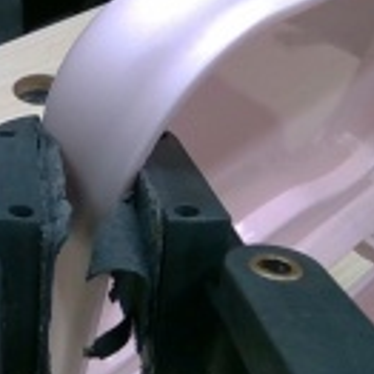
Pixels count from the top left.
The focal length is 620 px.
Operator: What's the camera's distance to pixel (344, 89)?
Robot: 23 cm.
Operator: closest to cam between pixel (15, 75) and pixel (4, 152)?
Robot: Pixel (4, 152).
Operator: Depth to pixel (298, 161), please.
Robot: 25 cm.
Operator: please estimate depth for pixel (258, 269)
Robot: 8 cm.
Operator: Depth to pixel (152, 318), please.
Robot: 8 cm.
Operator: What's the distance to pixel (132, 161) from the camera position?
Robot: 9 cm.
